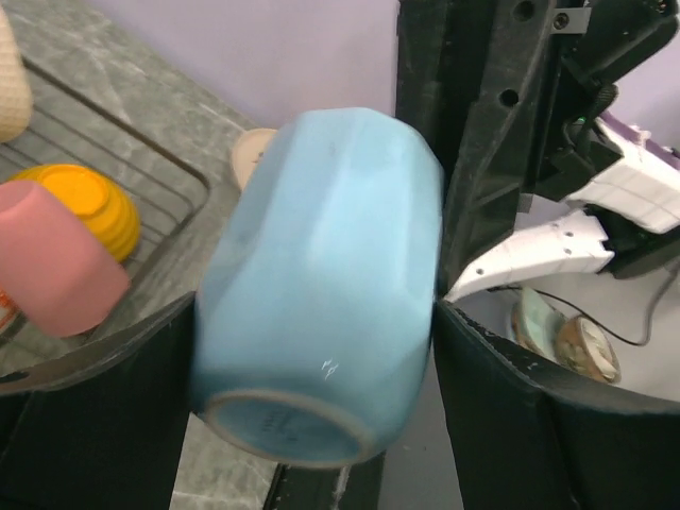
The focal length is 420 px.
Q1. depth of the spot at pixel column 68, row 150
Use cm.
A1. 47.2 cm

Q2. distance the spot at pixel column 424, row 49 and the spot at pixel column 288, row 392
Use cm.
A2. 14.7 cm

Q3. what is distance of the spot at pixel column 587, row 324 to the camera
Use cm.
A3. 75.9 cm

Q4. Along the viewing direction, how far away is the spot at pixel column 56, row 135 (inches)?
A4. 18.6 in

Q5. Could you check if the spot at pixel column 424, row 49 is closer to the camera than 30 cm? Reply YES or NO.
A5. YES

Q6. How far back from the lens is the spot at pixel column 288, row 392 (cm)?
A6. 10.2 cm

